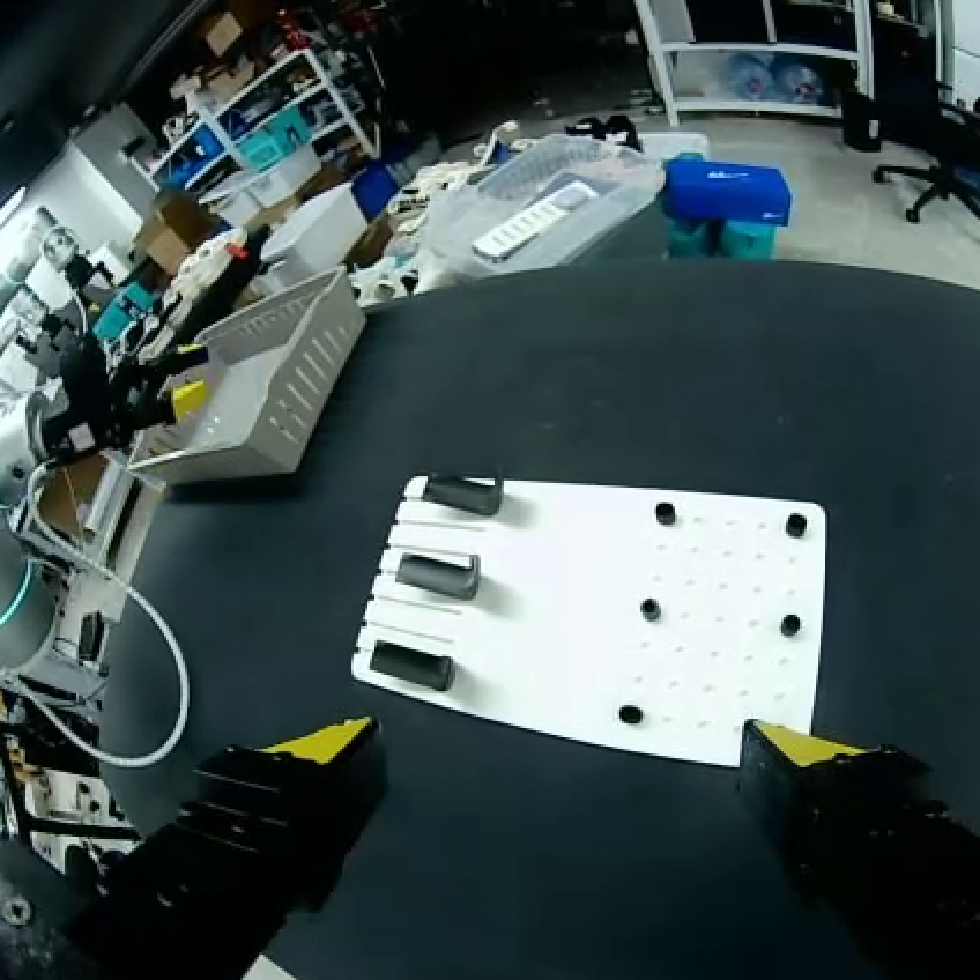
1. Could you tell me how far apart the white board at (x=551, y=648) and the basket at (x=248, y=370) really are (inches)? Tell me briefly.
Around 24.5 inches.
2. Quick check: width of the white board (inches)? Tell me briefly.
Maybe 6.2 inches.
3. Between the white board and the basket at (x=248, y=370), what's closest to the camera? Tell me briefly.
The white board, it seems.
